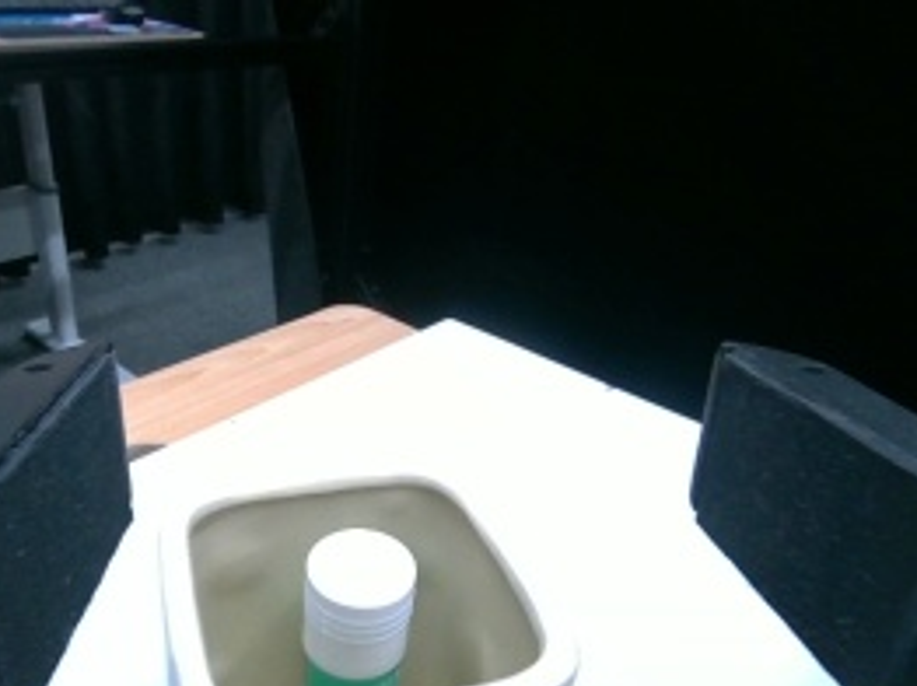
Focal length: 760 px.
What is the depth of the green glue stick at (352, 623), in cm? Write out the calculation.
Actual size: about 2.3 cm
Edges: (307, 621), (408, 626)
Size in pixels = sqrt((408 - 307)^2 + (626 - 621)^2) = 101 px
Depth = focal length * actual size / size in pixels = 760 * 2.3 / 101 = 17.3 cm
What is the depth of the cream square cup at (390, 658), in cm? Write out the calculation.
Actual size: about 8.0 cm
Edges: (173, 658), (575, 658)
Size in pixels = 575 - 173 = 402 px
Depth = focal length * actual size / size in pixels = 760 * 8.0 / 402 = 15.1 cm
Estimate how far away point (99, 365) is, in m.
0.098
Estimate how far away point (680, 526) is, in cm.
36.3
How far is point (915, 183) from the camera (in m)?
0.689
